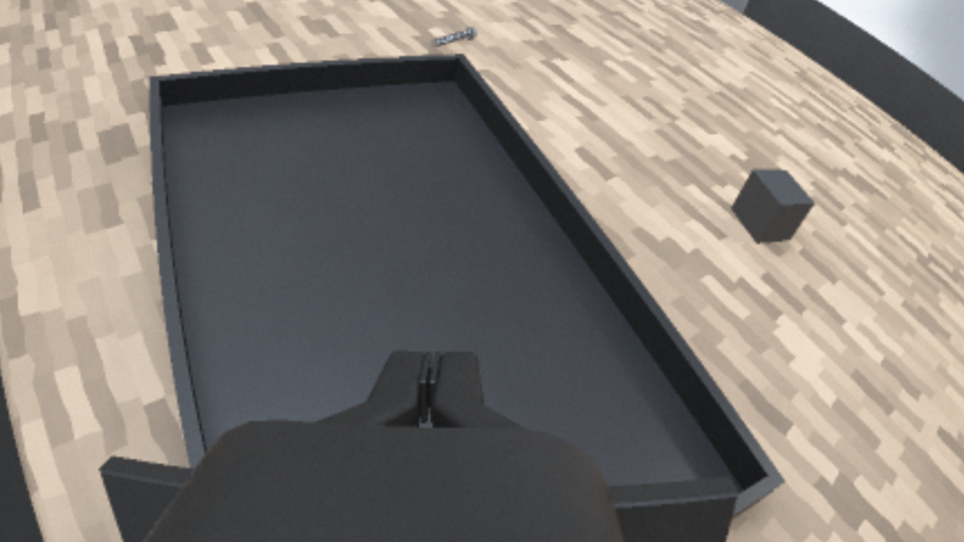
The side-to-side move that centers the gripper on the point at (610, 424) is 6 cm to the right.
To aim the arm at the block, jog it 17 cm to the right and 2 cm up.
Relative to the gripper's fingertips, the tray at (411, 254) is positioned 2 cm to the left, 1 cm up and 10 cm forward.
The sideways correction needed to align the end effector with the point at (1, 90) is 26 cm to the left.
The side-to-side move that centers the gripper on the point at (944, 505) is 22 cm to the right.
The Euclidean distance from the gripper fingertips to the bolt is 29 cm.
